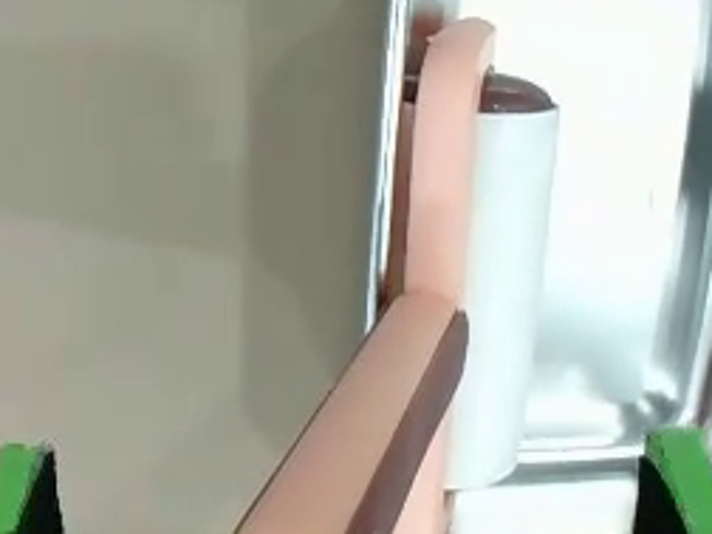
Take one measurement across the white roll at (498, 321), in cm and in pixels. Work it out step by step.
Real size: about 10.5 cm
Edge pixels: (484, 484), (521, 79)
Apparent size = sqrt((521 - 484)^2 + (484 - 79)^2) = 407 px
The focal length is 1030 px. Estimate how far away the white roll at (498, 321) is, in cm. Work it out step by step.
Depth = focal length * real size / apparent size = 1030 * 10.5 / 407 = 26.6 cm
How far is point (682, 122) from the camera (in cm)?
28.9
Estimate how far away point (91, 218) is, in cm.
27.7
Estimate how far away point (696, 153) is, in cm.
29.1
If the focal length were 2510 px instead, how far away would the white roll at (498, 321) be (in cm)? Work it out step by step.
Depth = focal length * real size / apparent size = 2510 * 10.5 / 407 = 64.8 cm
